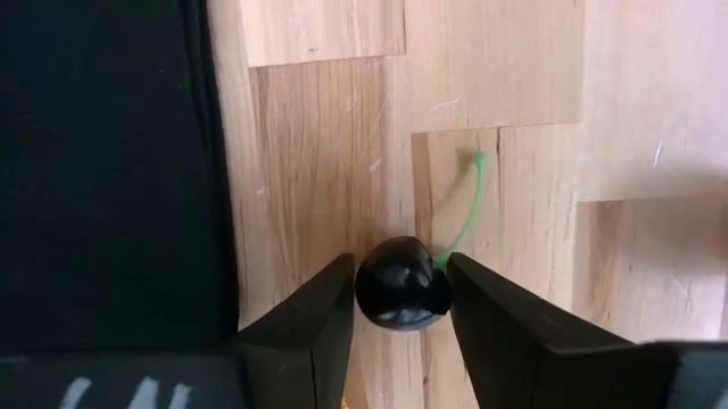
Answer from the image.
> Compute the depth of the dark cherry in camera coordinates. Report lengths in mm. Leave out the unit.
96
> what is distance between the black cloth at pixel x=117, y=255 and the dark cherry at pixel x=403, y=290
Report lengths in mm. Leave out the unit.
79
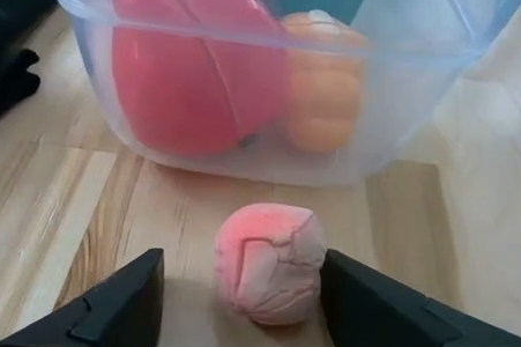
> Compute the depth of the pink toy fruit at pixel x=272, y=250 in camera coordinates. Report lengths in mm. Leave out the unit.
88
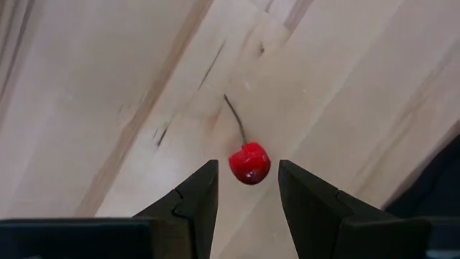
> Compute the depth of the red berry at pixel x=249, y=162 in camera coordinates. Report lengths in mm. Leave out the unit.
124
